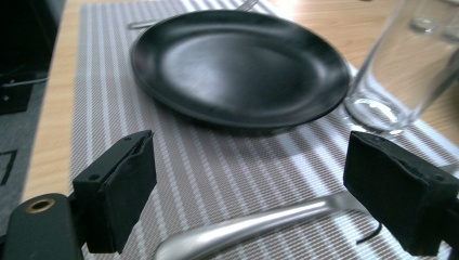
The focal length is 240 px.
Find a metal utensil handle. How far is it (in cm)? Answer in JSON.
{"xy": [198, 242], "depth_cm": 13.1}
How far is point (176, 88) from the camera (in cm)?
21.5
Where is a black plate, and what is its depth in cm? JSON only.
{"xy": [235, 67], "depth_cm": 25.0}
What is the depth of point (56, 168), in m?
0.16
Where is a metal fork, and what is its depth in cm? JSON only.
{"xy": [135, 25], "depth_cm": 31.3}
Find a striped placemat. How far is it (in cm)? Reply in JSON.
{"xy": [232, 176], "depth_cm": 16.6}
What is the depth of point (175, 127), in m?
0.19
